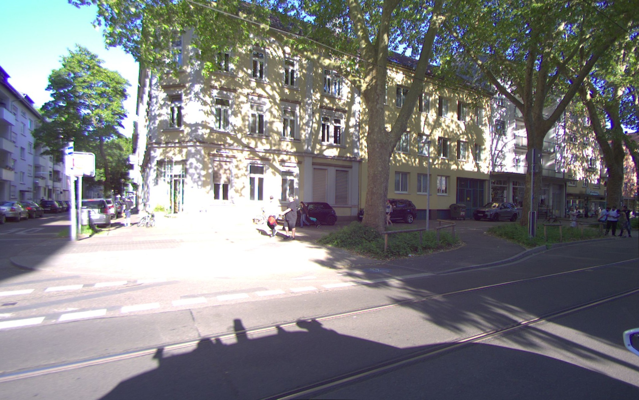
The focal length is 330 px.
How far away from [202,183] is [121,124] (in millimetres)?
19397

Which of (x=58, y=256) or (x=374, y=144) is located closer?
(x=58, y=256)

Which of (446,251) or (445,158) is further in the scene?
(445,158)

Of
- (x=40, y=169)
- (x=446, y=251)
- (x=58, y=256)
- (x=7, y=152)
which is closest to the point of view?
(x=58, y=256)

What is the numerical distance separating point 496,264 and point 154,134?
64.5 ft

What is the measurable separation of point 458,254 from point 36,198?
175ft

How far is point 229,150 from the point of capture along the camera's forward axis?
20.6 m

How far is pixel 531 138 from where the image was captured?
17776 mm

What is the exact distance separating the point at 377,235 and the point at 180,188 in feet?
44.4

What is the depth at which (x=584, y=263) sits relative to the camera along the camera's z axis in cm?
858

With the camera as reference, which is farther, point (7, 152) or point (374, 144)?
point (7, 152)

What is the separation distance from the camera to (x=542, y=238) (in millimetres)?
14173

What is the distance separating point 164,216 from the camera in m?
18.7

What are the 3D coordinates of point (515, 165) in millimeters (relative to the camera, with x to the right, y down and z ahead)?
(21263, -3864, 36086)

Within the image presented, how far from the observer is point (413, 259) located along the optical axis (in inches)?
366

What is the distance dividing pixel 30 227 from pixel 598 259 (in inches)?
969

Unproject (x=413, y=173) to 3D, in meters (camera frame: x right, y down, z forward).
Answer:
(8.01, -2.45, 28.61)

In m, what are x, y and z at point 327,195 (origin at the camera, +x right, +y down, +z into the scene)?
(0.39, -0.49, 24.35)

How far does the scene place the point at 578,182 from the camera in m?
45.6

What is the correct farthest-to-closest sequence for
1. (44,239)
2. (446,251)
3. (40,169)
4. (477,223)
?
(40,169)
(477,223)
(44,239)
(446,251)

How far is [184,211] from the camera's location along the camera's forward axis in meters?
18.8

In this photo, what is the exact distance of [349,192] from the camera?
83.0 ft

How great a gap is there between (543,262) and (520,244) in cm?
319
